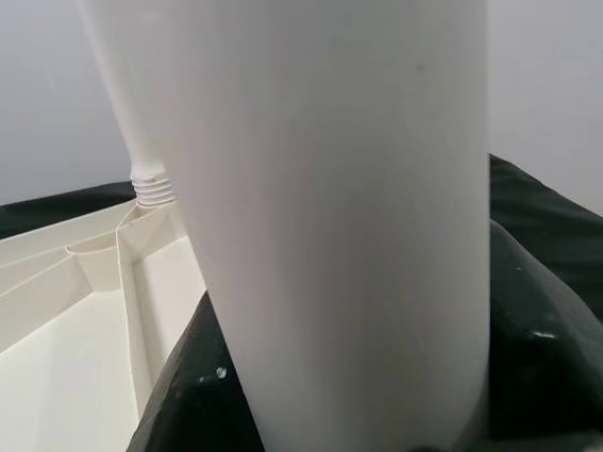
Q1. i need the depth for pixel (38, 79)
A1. 452 mm

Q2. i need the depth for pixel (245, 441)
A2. 63 mm

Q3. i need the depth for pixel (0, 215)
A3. 463 mm

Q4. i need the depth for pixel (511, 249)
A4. 71 mm

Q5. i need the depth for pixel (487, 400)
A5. 61 mm

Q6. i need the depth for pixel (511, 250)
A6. 70 mm

